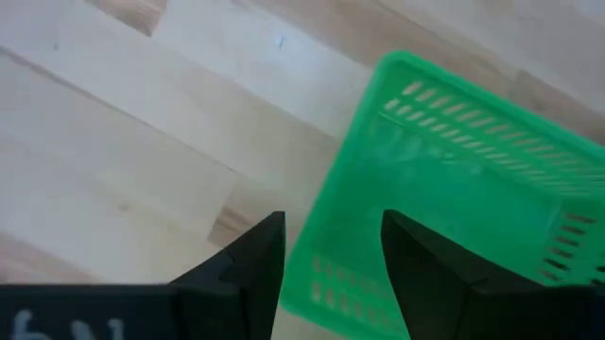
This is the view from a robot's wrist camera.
(1) What's the camera's distance to the green basket @ (463, 189)?
A) 0.039 metres B) 0.066 metres C) 0.111 metres D) 0.185 metres
Solution: D
(2) Determine the distance from the green basket @ (463, 189) to the surface at (359, 83).
A) 0.090 metres B) 0.031 metres C) 0.155 metres D) 0.052 metres
Solution: A
(3) Tell me the distance from the camera to the surface at (359, 83).
A) 0.129 metres B) 0.180 metres C) 0.065 metres D) 0.092 metres
Solution: B
(4) Quick sanity check: the surface at (538, 85) more than 0.1 metres out from the camera?
A) Yes B) No
Solution: A
(5) Let me know the depth of the surface at (242, 178).
A) 0.424 metres B) 0.184 metres C) 0.279 metres
Solution: B
(6) In this picture, how far from the camera is the surface at (243, 77)?
A) 0.301 metres B) 0.180 metres C) 0.503 metres
Solution: B
(7) Report the depth value at the surface at (530, 41).
A) 0.092 metres B) 0.180 metres C) 0.047 metres
Solution: B
